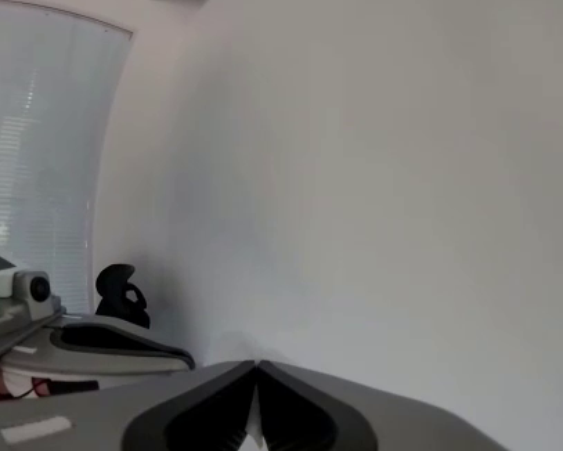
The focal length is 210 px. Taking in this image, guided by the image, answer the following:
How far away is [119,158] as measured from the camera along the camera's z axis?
92.4cm

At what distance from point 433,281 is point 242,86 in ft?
2.468

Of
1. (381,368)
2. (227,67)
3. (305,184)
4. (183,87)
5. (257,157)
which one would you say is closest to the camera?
(381,368)

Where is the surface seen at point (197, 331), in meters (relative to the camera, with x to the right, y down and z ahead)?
(-0.314, 0.394, 0.678)

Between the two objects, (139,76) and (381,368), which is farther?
(139,76)

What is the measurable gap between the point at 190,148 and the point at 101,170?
0.538 meters

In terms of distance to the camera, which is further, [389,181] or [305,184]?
[305,184]

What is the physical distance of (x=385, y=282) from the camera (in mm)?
359

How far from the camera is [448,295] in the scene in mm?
292

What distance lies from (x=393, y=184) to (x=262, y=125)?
15.35 inches

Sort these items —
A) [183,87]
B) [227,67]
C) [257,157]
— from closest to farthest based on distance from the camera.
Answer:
1. [257,157]
2. [227,67]
3. [183,87]

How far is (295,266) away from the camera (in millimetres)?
479

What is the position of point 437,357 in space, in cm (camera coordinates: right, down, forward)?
(28.3, 21.7, 28.2)

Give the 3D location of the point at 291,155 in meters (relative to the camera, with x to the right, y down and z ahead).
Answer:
(0.025, -0.171, 0.510)

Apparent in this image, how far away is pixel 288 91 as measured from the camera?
0.529 metres

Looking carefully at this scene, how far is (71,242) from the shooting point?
729mm

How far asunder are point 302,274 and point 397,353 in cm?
25.5

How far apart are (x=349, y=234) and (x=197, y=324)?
25.00 inches

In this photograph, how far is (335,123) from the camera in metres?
0.443

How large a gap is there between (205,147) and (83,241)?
784mm

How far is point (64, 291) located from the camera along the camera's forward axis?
2.228ft

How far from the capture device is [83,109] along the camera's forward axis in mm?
750

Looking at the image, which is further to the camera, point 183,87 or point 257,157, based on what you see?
point 183,87
